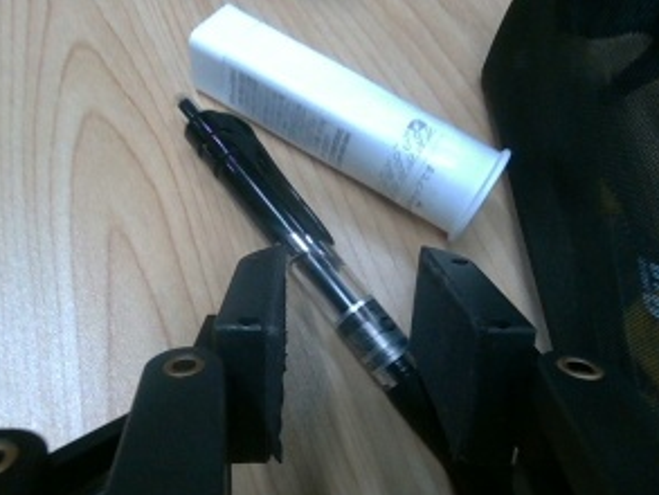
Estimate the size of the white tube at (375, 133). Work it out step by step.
Real size: about 8.7 cm
Edges: (197, 29), (484, 197)
Apparent size = sqrt((484 - 197)^2 + (197 - 29)^2) = 333 px
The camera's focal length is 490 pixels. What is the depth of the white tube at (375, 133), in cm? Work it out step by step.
Distance from the camera = focal length * real size / apparent size = 490 * 8.7 / 333 = 12.8 cm
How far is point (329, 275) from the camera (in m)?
0.12
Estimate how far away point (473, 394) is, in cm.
7.5
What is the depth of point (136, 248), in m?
0.12
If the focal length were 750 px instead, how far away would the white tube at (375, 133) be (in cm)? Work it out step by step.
Distance from the camera = focal length * real size / apparent size = 750 * 8.7 / 333 = 19.6 cm
